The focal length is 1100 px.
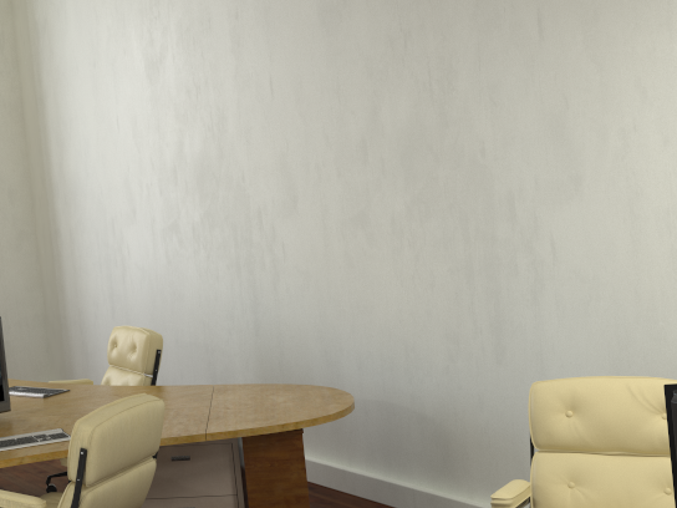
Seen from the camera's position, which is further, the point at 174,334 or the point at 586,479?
the point at 174,334

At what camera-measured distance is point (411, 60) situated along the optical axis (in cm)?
605

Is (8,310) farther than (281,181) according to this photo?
Yes

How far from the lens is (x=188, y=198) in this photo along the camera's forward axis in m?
7.86

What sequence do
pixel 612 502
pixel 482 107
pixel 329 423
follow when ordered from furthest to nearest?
1. pixel 329 423
2. pixel 482 107
3. pixel 612 502

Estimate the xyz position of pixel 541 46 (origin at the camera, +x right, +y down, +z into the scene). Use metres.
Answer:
(0.87, -0.94, 5.43)

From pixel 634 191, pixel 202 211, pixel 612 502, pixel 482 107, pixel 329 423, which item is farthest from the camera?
pixel 202 211

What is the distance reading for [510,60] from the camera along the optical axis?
558 cm

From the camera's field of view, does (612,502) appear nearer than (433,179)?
Yes

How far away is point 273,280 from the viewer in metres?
7.21

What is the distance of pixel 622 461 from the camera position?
4.53m

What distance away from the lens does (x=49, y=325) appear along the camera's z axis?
9990mm

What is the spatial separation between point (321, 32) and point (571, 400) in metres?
2.82

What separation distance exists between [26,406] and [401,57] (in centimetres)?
278

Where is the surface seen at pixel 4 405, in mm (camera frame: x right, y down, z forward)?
(-1732, 820, 5710)

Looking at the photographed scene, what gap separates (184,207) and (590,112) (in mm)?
3371

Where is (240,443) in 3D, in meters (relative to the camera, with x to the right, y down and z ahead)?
(-0.50, 1.00, 5.94)

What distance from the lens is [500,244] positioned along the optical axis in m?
5.76

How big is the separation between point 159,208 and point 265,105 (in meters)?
1.53

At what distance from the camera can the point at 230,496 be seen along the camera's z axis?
5.55 meters

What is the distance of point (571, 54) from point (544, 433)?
1723 mm

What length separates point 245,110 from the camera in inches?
284

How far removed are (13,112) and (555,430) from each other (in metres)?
6.69
